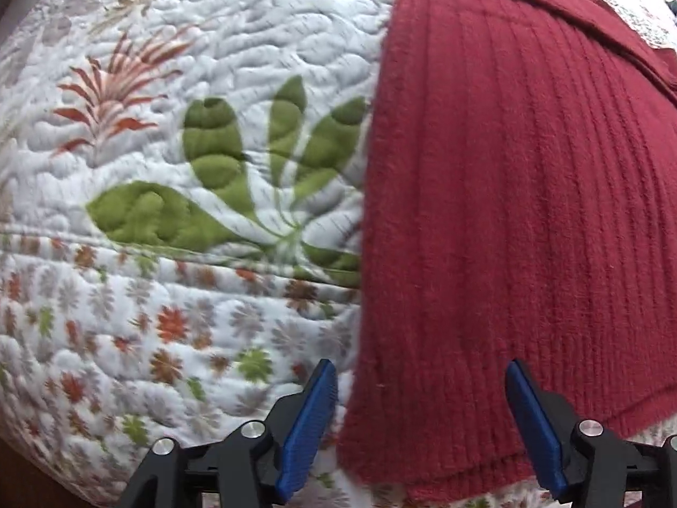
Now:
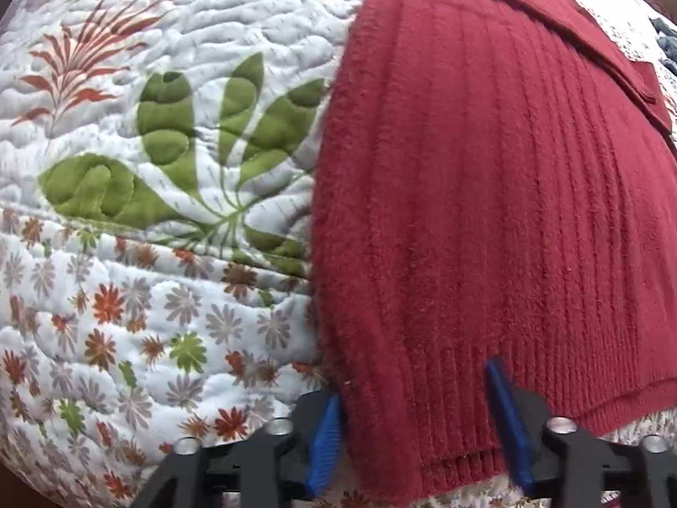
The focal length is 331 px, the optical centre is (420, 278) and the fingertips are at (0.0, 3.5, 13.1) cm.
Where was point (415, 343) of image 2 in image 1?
[472, 345]
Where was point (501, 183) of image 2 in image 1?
[542, 187]
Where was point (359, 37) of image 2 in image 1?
[394, 53]
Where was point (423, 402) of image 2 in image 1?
[479, 401]
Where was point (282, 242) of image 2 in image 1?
[340, 256]
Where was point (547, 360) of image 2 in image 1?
[595, 356]
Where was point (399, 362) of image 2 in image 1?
[444, 367]
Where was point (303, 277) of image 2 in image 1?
[361, 289]
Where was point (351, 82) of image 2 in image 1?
[390, 100]
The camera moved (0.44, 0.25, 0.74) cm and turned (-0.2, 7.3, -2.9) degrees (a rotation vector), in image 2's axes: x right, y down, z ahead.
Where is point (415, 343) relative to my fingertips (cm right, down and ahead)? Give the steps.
Match in image 1: (472, 345)
Lens distortion: small
Corrected for the turn = (472, 345) rotated by (0.2, -7.3, 2.9) degrees = (426, 345)
Parallax in x = 426 − 415 = 11 px
Pixels from centre = 426 − 420 = 6 px
Depth = (focal length × move right − pixels from centre × move ahead) / parallax = (331 × 0.44 − 6 × 0.74) / 11 = (145.64 − 4.44) / 11 = 141.2 / 11 = 12.8 cm
Right of the camera = (x − centre x) × depth / focal length = (415 − 420) × 12.8 / 331 = -0.2 cm
Down from the camera = (y − centre y) × depth / focal length = (343 − 278) × 12.8 / 331 = 2.5 cm
From the fingertips = (right, down, depth) − fingertips = (-0.2, 2.5, 12.8) − (0.0, 3.5, 13.1) = (-0.2, -1.0, -0.3) cm
Between the fingers? yes
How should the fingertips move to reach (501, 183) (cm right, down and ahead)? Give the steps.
Match in image 1: (542, 187)
Lens distortion: too large to triangulate
Depth by eye ≈ 16.1 cm
Right of the camera ≈ 4.2 cm
Down from the camera ≈ -4.8 cm
From the fingertips = (right, down, depth) − fingertips = (4.2, -4.8, 16.1) − (0.0, 3.5, 13.1) = (4.2, -8.3, 3.0) cm
Between the fingers? no
